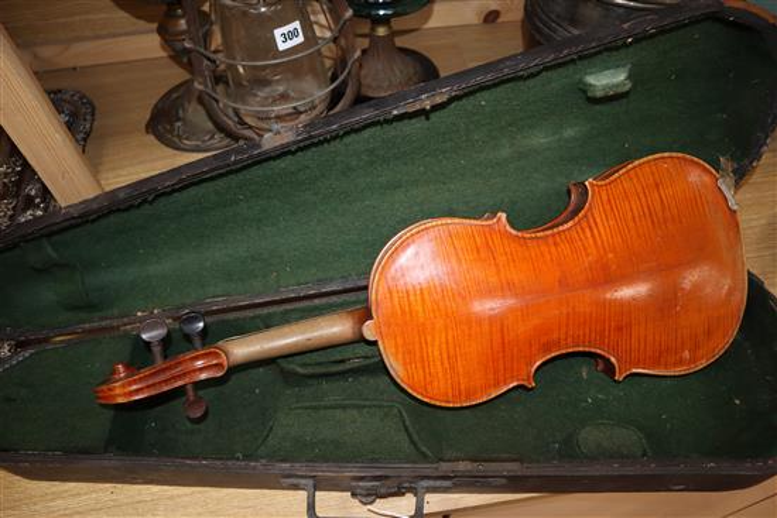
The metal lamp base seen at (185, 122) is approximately 109 mm in width.
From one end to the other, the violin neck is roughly 127 mm.
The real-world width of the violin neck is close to 25 mm.
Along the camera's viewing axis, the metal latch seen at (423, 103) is 700 mm out.
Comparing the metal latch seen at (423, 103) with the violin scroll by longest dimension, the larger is the violin scroll.
